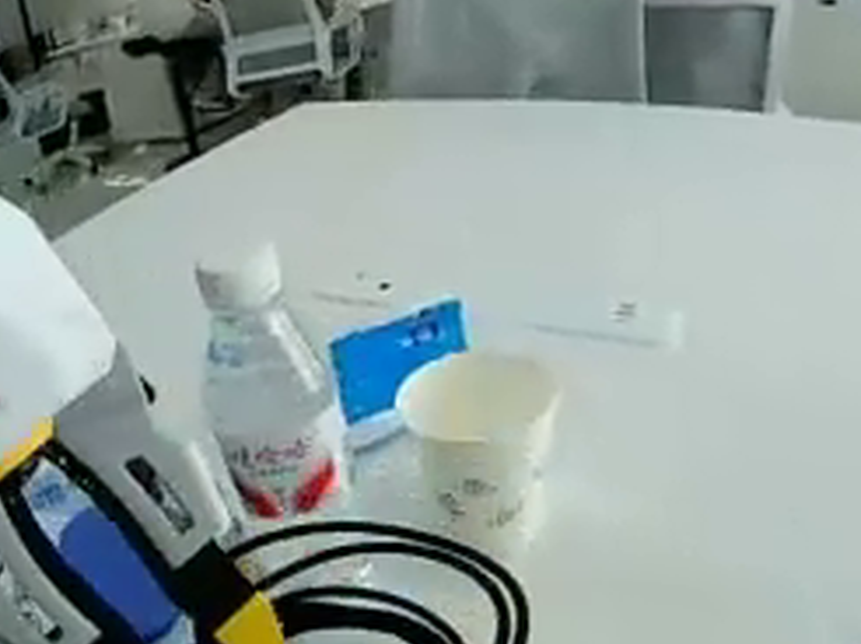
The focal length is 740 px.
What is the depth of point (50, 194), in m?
4.029
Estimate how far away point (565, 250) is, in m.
0.648
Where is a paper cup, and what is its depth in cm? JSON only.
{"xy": [477, 411], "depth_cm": 34.9}
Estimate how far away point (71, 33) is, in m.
5.501
